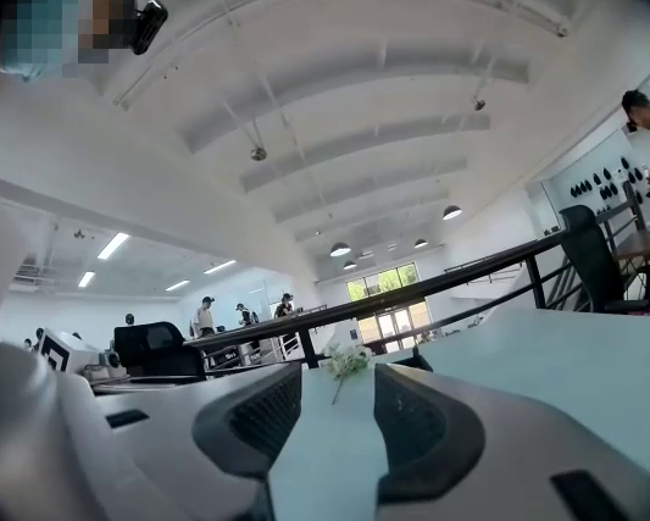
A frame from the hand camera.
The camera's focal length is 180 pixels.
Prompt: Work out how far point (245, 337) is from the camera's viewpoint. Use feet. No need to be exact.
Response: 3

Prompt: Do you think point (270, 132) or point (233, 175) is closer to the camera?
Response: point (270, 132)

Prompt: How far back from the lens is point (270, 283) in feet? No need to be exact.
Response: 19

